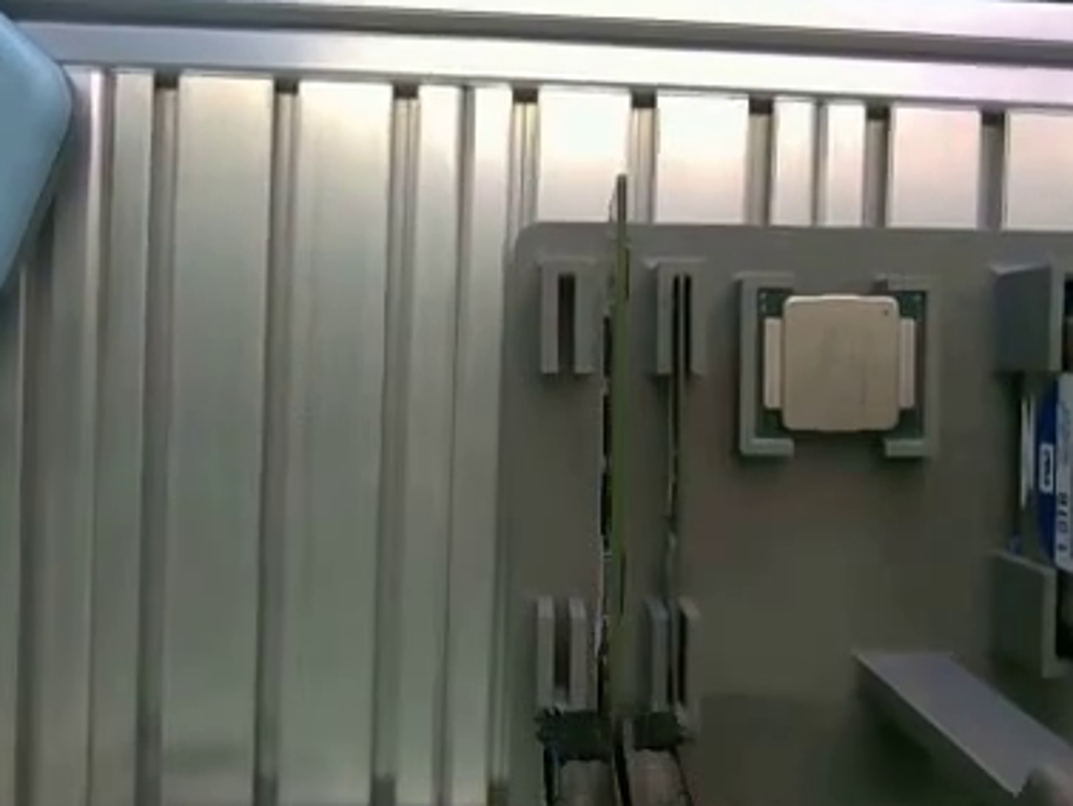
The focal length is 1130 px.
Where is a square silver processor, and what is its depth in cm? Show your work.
Pixel: (835, 360)
Opposite edges: (831, 298), (837, 431)
Span in pixels = sqrt((837 - 831)**2 + (431 - 298)**2) = 133 px
Real span ~ 4.3 cm
Depth = focal length * real span / span in pixels = 1130 * 4.3 / 133 = 36.5 cm
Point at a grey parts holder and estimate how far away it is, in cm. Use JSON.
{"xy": [829, 551], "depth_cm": 37.3}
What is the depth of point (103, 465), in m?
0.37
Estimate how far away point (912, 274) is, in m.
0.37
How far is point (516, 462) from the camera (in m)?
0.37
